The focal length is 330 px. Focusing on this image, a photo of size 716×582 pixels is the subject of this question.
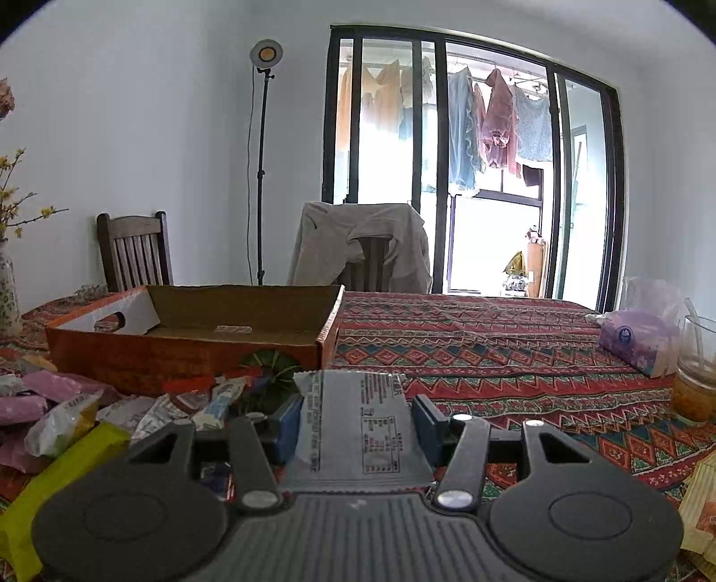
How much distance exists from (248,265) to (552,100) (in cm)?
249.8

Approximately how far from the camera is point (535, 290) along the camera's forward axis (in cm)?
357.2

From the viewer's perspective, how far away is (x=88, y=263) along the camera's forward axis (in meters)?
0.76

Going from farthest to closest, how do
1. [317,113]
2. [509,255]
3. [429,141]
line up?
[509,255], [429,141], [317,113]

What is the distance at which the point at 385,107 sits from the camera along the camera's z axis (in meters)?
2.20

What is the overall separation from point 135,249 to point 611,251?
10.003 feet

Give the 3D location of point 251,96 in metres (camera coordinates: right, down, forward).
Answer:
(-0.684, -1.436, 1.670)

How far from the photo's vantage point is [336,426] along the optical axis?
118 mm

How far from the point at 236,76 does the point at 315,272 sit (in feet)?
5.17

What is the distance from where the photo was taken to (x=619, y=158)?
71.78 inches

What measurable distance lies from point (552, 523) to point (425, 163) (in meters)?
2.25

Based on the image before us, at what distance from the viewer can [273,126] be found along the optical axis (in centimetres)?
173.7

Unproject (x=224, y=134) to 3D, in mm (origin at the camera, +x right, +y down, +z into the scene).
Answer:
(-807, -1133, 1644)

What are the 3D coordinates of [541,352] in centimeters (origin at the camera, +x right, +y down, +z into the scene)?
(25.8, 4.0, 42.0)

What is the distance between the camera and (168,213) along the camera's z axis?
1.22 metres

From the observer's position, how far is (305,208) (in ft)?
4.05

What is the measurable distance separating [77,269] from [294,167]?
1.46 meters

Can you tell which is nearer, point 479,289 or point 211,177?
point 211,177

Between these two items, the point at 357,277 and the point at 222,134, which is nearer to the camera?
the point at 357,277

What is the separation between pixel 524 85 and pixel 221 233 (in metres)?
3.06

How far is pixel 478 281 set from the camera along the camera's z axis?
3.64 m

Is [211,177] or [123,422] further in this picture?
[211,177]

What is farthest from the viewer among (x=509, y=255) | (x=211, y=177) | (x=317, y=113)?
(x=509, y=255)
